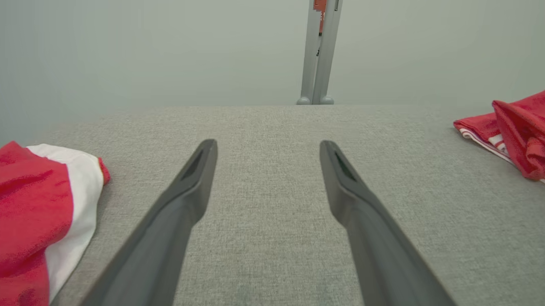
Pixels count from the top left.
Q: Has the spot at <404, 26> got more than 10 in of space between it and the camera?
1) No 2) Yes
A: 2
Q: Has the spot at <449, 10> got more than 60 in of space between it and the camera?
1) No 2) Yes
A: 1
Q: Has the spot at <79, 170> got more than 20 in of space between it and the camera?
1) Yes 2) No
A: 2
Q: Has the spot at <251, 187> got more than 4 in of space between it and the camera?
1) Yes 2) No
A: 1
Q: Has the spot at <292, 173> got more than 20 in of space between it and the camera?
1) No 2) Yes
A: 1
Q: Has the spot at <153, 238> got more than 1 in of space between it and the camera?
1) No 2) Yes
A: 2
